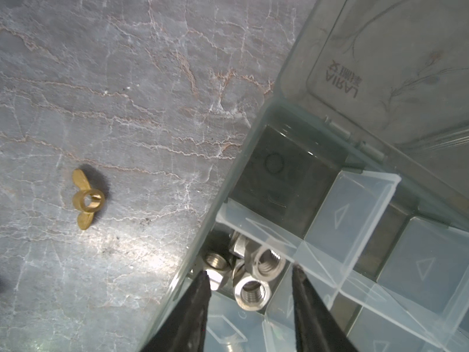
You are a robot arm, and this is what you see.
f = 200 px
Pointing the fingers straight at the brass wing nut seen at x=88, y=199 calls for a shift of 4.6 in left and 0.3 in up.
Distance from the fingertips to the hex nut seen at x=215, y=264: 2.1 in.
Measured along the approach axis, the fingertips are short of the brass wing nut seen at x=88, y=199 by 2.1 in.
The camera sees the silver nut seen at x=264, y=263 at a depth of 5.3 in.
